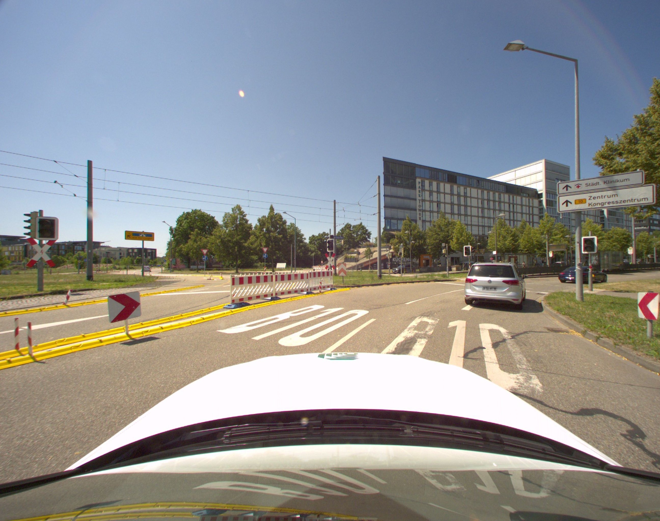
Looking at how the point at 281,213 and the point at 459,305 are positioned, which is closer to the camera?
the point at 459,305

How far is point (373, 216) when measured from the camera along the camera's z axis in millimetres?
22523

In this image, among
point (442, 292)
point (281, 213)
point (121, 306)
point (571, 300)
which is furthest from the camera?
point (281, 213)

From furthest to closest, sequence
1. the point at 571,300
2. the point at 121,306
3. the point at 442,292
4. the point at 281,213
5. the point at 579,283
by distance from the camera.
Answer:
the point at 281,213, the point at 579,283, the point at 442,292, the point at 571,300, the point at 121,306

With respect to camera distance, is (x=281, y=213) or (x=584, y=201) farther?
(x=281, y=213)

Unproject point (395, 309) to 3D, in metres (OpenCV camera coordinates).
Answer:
(2.01, 1.65, 8.22)

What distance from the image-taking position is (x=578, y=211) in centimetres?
988

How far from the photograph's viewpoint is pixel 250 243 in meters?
47.3

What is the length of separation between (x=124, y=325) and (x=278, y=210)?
142 feet

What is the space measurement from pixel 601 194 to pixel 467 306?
6.89m

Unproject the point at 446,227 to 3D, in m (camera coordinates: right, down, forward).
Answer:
(25.24, -7.07, 55.72)

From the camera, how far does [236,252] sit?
4589cm

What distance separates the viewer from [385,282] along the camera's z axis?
1684 centimetres

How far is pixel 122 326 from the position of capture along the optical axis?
5.26 metres

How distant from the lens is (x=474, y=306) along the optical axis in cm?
891

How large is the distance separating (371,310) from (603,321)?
18.2ft

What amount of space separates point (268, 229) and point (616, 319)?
44.1 metres

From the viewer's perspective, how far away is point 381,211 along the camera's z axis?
68.2 ft

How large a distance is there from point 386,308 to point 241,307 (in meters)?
4.66

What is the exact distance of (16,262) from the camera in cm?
4972

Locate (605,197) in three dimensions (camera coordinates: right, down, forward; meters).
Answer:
(10.35, -2.32, 9.45)

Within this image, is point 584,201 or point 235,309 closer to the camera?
point 235,309

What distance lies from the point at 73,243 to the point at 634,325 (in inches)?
774
